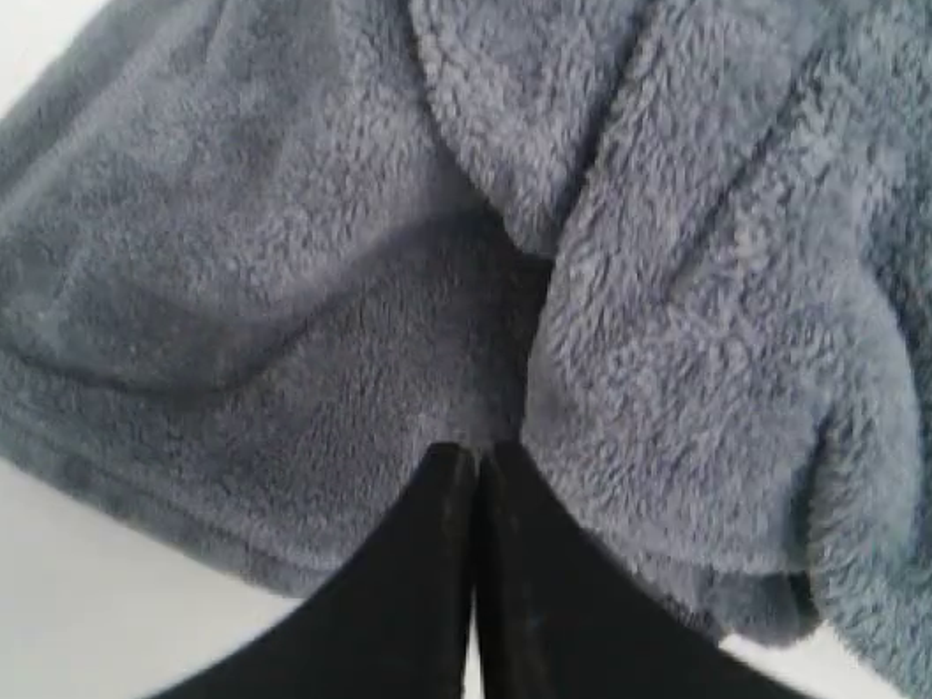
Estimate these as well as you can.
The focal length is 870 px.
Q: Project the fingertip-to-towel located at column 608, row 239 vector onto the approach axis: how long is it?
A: Roughly 5.6 cm.
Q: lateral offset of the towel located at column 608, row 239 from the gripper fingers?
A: Right: 2.6 cm.
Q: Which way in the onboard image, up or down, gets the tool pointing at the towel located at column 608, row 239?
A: Up.
